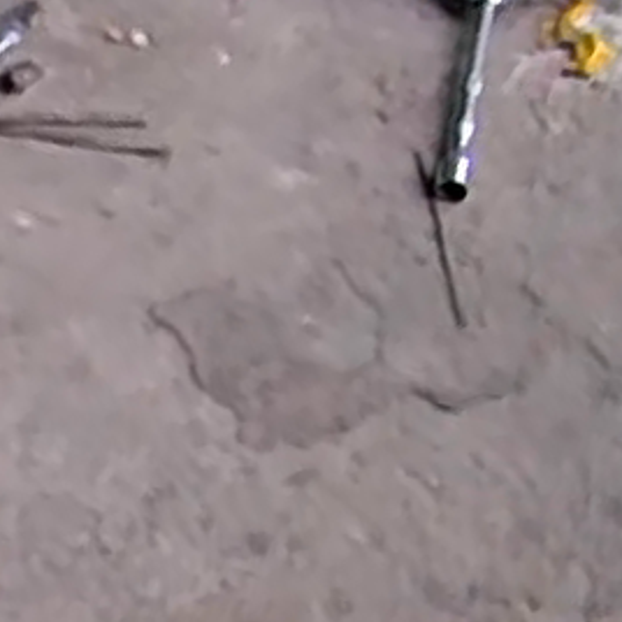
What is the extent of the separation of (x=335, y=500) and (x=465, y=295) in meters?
0.213

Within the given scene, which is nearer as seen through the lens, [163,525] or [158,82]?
[163,525]

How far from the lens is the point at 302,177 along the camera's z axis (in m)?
1.322

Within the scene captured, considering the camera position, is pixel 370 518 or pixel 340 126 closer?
pixel 370 518

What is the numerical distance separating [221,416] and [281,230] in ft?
0.659

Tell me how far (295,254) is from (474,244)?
0.149 m

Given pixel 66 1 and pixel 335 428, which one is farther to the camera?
pixel 66 1

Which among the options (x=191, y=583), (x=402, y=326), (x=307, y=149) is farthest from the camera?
(x=307, y=149)

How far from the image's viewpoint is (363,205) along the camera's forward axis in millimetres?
1324

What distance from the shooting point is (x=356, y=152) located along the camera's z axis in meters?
1.366

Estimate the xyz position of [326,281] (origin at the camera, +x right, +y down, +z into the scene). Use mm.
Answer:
(13, -23, 1286)

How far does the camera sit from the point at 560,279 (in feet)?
4.146

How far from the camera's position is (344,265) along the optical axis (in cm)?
129.5

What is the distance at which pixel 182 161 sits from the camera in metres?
1.357

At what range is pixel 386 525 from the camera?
3.647 ft

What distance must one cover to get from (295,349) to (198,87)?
1.097 ft

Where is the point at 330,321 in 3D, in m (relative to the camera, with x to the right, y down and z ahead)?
(0.016, 0.009, 1.227)

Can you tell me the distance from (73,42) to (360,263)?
415 mm

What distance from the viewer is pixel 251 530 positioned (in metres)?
1.117

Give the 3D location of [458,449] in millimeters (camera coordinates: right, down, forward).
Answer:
(108, 101, 1136)

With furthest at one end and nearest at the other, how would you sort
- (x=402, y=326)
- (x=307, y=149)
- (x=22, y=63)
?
(x=22, y=63) > (x=307, y=149) > (x=402, y=326)

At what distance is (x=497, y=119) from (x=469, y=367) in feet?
0.906

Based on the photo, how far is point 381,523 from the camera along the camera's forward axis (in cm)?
111.4
